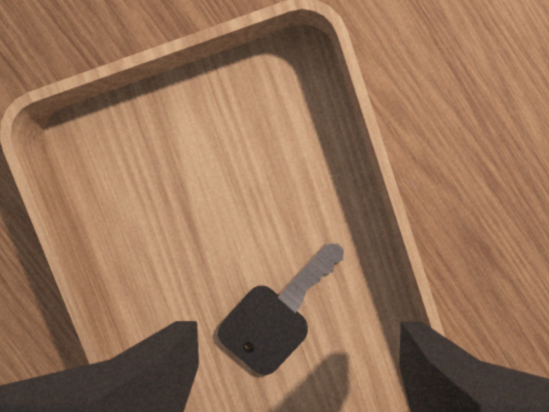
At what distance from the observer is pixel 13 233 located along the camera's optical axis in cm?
19.0

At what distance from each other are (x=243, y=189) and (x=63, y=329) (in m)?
0.08

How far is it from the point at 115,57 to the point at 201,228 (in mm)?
64

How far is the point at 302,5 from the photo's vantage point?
5.99 inches

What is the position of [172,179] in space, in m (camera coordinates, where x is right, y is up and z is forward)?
(-0.034, 0.009, 0.181)

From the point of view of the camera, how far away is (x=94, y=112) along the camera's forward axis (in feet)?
0.59

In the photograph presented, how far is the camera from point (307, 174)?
0.18 m

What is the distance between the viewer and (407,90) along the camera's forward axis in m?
0.17

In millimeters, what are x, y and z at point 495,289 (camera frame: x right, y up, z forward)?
(78, -30, 180)

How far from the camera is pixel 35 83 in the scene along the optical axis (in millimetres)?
183

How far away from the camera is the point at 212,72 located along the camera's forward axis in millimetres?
176

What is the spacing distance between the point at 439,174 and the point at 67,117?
12.7 cm

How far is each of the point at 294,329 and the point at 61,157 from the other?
0.323ft

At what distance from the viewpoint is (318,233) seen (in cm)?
17.9
